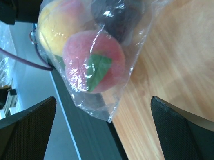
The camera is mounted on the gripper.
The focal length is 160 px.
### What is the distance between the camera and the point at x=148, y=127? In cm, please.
Maybe 18.9cm.

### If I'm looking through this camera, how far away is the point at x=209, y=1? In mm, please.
129mm or so.

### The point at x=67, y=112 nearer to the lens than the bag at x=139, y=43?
Nope

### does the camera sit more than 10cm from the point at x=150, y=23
Yep

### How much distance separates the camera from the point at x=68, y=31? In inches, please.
The depth is 6.7in.

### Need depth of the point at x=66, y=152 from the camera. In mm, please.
365mm or so.

